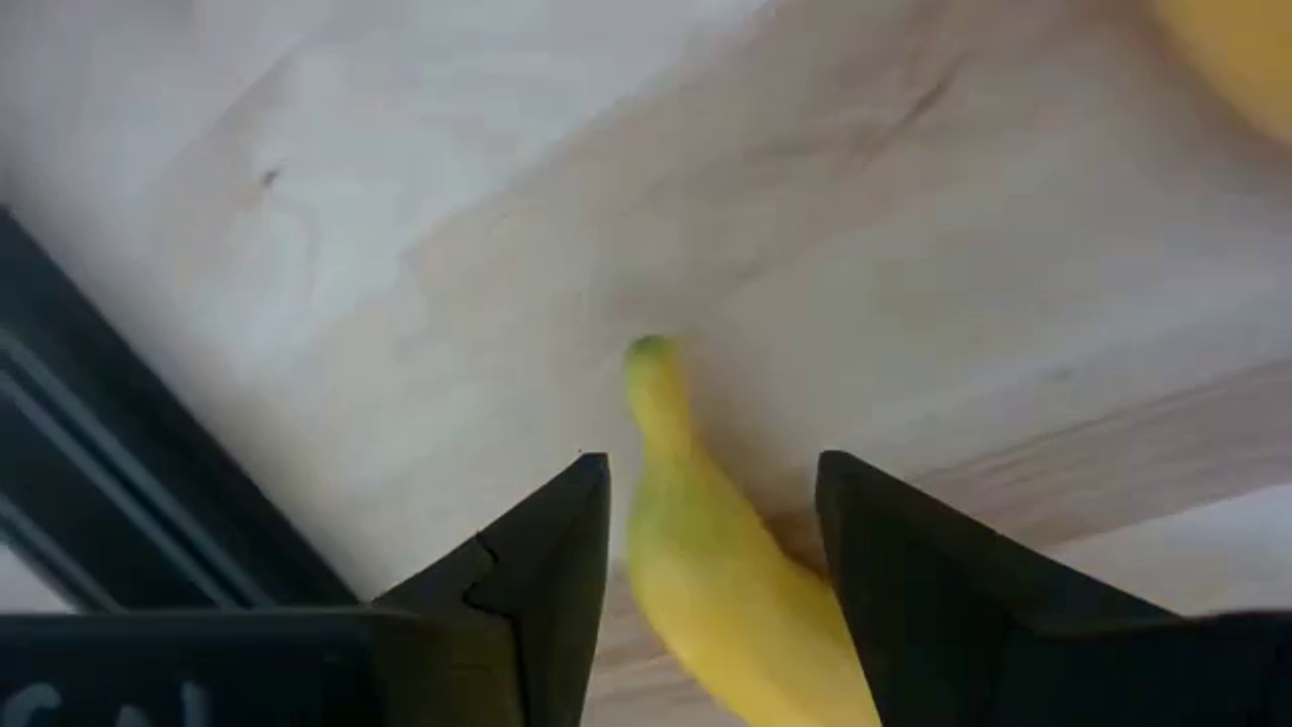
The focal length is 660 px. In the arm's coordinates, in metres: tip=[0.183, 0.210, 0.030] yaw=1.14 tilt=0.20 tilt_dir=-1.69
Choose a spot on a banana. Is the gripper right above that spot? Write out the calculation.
Banana: pixel (711, 550)
Going straight down, the gripper lands at: (734, 379)
Offset right in the image ~ -0.001 m
Offset up in the image ~ -0.026 m
Image right, in the arm's axes = (cos(yaw), sin(yaw)) = (cos(1.14), sin(1.14)) = (0.418, 0.909)
Image up, in the arm's axes = (-sin(yaw), cos(yaw)) = (-0.909, 0.418)
Move = offset right * image right + offset up * image up = -0.001 * (0.418, 0.909) + (-0.026) * (-0.909, 0.418) = (0.023, -0.012) m
New position = tip + move = (0.183, 0.210) + (0.023, -0.012) = (0.206, 0.198) m
Distance to move = sqrt(0.023**2 + (-0.012)**2) = 0.026 m
Lined up (within 0.02 m)? 0.026 >= 0.02, so no
